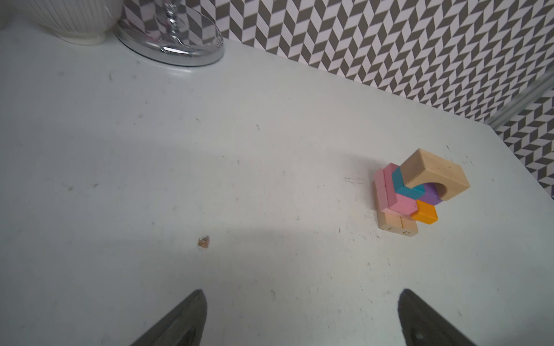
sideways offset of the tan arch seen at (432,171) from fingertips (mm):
right: 143
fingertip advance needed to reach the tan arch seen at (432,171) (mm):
127
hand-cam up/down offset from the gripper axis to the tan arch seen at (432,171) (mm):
up: 11
